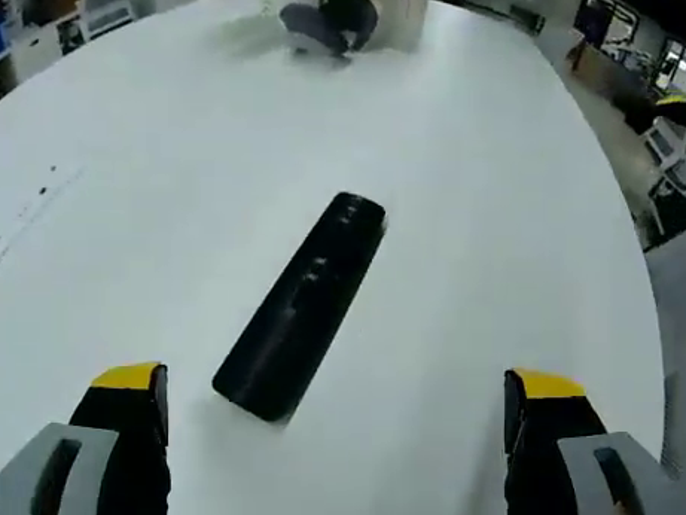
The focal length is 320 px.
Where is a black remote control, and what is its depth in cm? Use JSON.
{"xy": [267, 372], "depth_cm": 13.2}
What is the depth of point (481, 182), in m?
0.267
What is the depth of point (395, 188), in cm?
24.8
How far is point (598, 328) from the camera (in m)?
0.171
